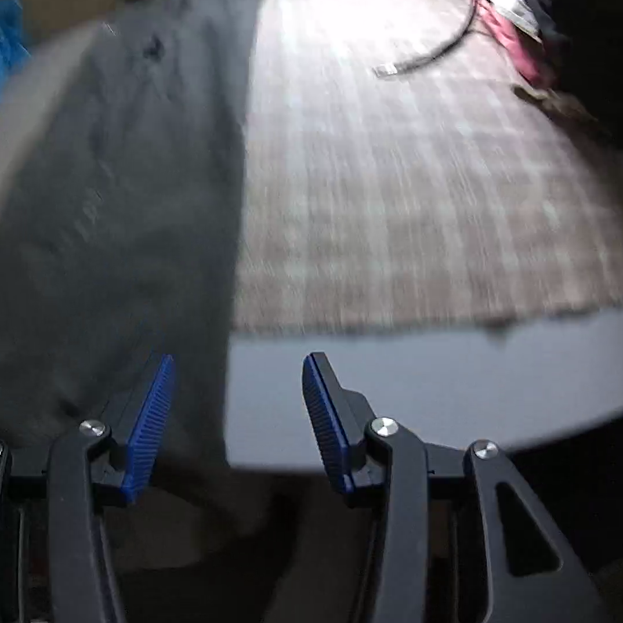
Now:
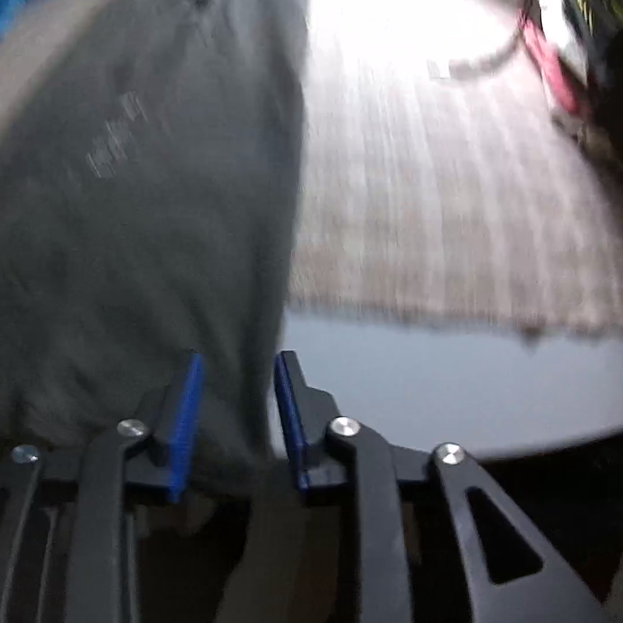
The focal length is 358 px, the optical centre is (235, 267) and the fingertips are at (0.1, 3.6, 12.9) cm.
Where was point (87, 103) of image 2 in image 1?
[67, 170]
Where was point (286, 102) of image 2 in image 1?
[228, 145]
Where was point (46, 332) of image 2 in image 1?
[45, 378]
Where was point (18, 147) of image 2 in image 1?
[13, 217]
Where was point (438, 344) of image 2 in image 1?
[389, 350]
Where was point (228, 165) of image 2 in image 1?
[182, 215]
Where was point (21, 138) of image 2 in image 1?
[15, 208]
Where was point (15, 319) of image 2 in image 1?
[22, 372]
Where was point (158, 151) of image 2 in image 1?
[127, 210]
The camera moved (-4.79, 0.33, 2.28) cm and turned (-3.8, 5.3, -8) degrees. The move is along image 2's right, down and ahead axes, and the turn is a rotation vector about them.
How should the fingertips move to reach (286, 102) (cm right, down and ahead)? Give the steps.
Match in image 1: (228, 145)
Lens distortion: large, but it mostly cancels out here
Without the rotation = (228, 145) rotated by (3.8, -5.3, 8) degrees = (214, 115)
Parallax in x = 214 - 286 = -72 px
Pixels from centre = 214 - 235 = -21 px
Depth = (focal length × move right - pixels from centre × move ahead) / parallax = (358 × (-4.79) - (-21) × 2.28) / (-72) = (-1714.82 - (-47.88)) / (-72) = -1666.94 / (-72) = 23.2 cm
Right of the camera ≈ 3.6 cm
Down from the camera ≈ -11.7 cm
From the fingertips = (right, down, depth) - fingertips = (3.6, -11.7, 23.2) - (0.1, 3.6, 12.9) = (3.5, -15.3, 10.3) cm
If I closed now, would that point be between the fingertips? no
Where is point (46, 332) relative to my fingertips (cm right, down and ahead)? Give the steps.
Match in image 1: (45, 378)
Lens distortion: too large to triangulate
Depth ≈ 17.5 cm
Right of the camera ≈ -10.5 cm
Down from the camera ≈ 3.6 cm
From the fingertips = (right, down, depth) - fingertips = (-10.5, 3.6, 17.5) - (0.1, 3.6, 12.9) = (-10.6, 0.0, 4.6) cm
If I closed now, would that point be between the fingertips? no
